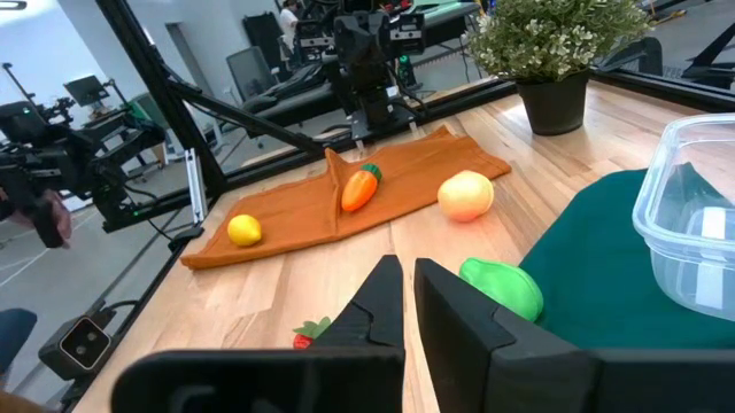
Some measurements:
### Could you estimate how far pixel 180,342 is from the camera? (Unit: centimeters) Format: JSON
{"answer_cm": 39.0}

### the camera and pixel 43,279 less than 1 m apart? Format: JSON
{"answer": false}

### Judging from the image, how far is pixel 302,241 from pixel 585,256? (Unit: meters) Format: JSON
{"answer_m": 0.304}

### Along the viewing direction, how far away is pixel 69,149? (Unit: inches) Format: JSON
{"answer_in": 27.7}

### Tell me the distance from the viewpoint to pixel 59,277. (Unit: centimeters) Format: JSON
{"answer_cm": 264.4}

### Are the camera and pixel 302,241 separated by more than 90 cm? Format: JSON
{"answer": false}

